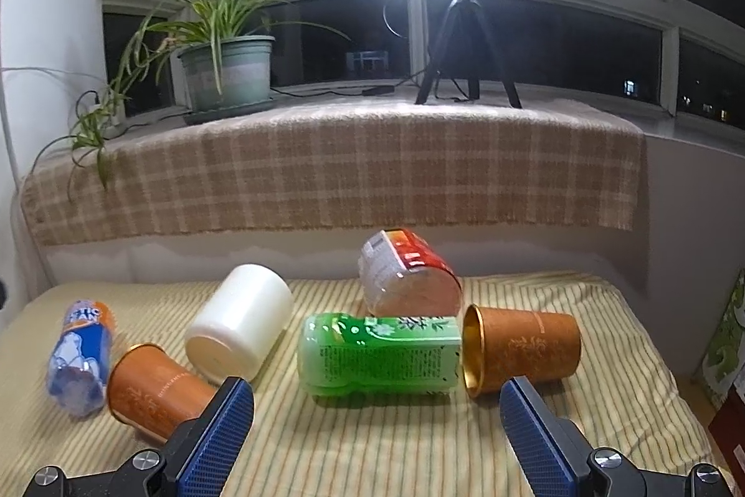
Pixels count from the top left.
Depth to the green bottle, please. It's about 26.0 centimeters away.
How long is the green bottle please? I'd guess 11.3 centimeters.
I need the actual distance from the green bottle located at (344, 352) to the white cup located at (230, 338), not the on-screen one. About 9.0 centimeters, straight-line.
